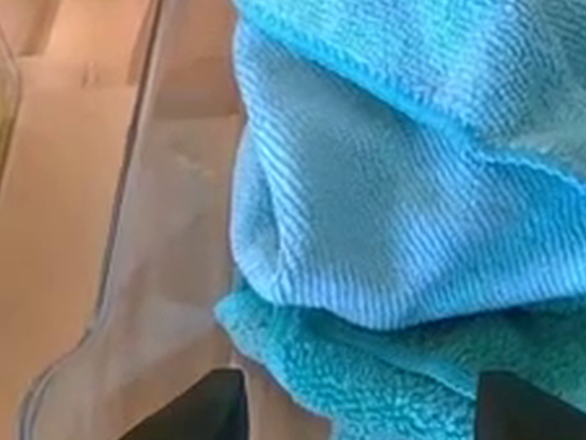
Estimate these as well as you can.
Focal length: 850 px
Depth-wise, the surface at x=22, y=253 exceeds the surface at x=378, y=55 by 109 mm.
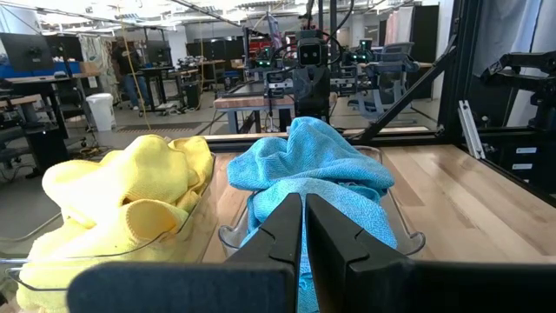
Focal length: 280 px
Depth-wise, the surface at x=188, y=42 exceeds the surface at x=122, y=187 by 4295 mm.
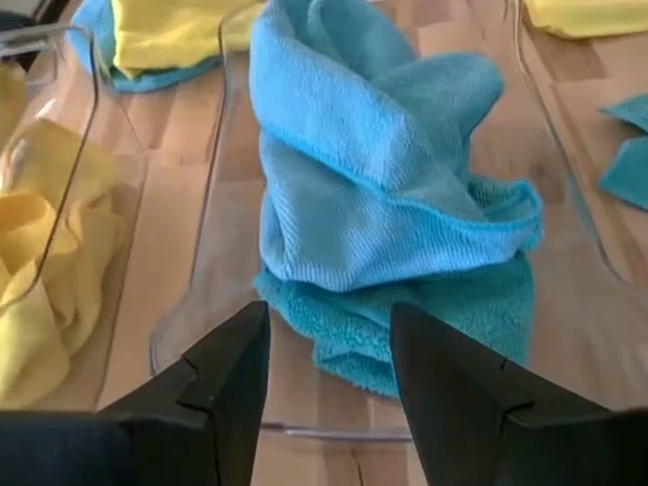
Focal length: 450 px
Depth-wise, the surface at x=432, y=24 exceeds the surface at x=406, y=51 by 159 mm.
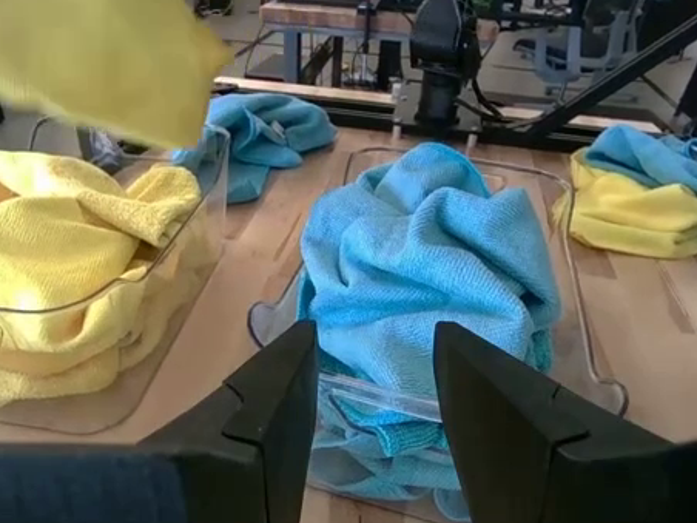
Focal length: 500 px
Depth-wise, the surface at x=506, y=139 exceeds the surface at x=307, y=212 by 188 mm.
